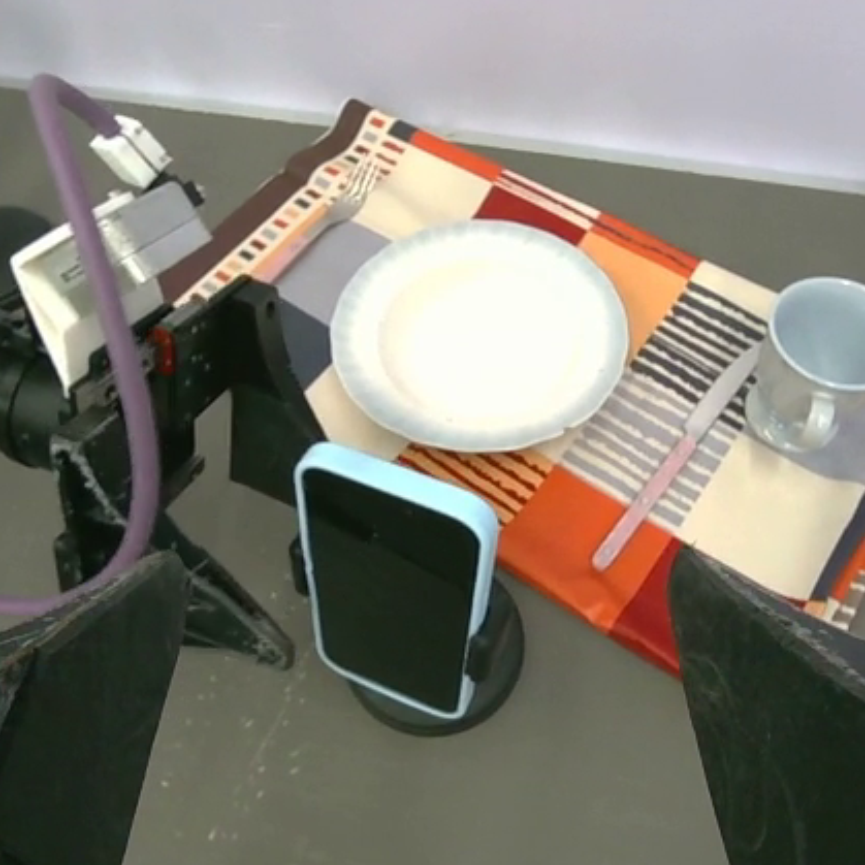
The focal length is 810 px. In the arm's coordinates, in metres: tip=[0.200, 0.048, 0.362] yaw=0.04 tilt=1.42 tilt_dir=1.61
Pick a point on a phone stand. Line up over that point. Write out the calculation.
Phone stand: at (496, 634)
Going straight down, the gripper lands at: (456, 824)
Offset right in the image ~ 0.019 m
Offset up in the image ~ 0.045 m
Image right, in the arm's axes = (cos(yaw), sin(yaw)) = (cos(0.04), sin(0.04)) = (0.999, 0.040)
Image up, in the arm's axes = (-sin(yaw), cos(yaw)) = (-0.040, 0.999)
Move = offset right * image right + offset up * image up = 0.019 * (0.999, 0.040) + 0.045 * (-0.040, 0.999) = (0.017, 0.046) m
New position = tip + move = (0.200, 0.048) + (0.017, 0.046) = (0.217, 0.094) m
Distance to move = sqrt(0.017**2 + 0.046**2) = 0.049 m
Lined up before moving (within 0.02 m)? 0.049 >= 0.02, so no
